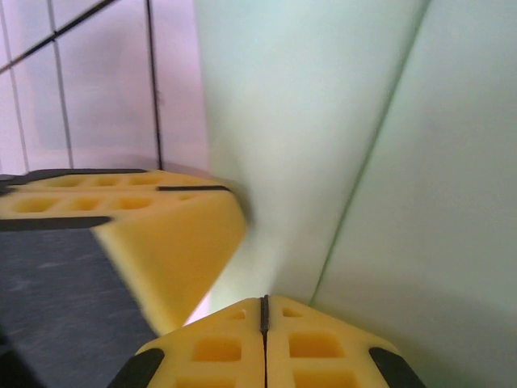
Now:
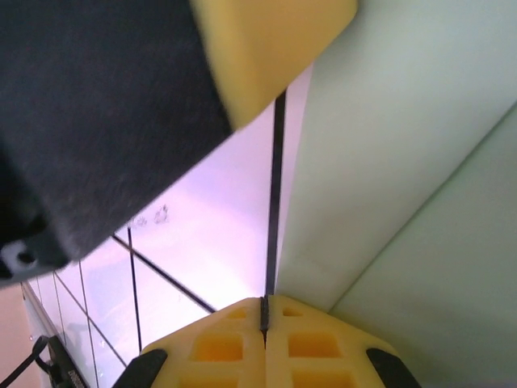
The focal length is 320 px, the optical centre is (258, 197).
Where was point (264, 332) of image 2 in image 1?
on the gripper
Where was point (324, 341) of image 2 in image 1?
on the gripper
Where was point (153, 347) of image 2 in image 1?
on the gripper
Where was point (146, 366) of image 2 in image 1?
on the gripper
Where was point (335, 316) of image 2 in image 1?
on the gripper
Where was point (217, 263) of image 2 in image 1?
hidden
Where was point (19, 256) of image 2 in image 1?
out of view
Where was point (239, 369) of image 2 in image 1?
on the gripper
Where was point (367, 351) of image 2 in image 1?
on the gripper
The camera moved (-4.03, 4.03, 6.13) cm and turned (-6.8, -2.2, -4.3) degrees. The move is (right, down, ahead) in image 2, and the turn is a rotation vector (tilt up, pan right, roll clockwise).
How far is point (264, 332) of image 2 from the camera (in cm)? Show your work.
Match in image 1: it moves with the camera, so can't triangulate
Depth by eye ~ 7.0 cm
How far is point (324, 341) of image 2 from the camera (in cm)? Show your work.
Match in image 1: it moves with the camera, so can't triangulate
Depth by eye ~ 7.1 cm
